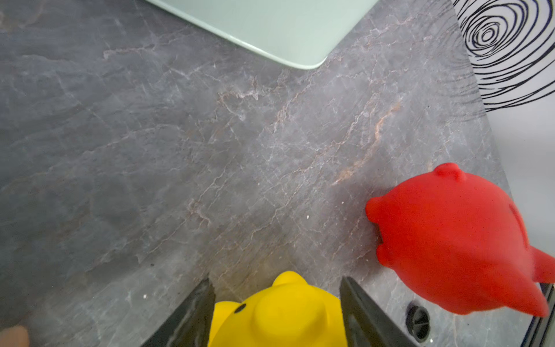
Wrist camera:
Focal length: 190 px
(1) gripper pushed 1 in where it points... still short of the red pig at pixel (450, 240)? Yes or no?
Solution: Yes.
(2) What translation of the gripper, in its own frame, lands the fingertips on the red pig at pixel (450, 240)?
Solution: Right by 0.135 m, down by 0.022 m, forward by 0.050 m.
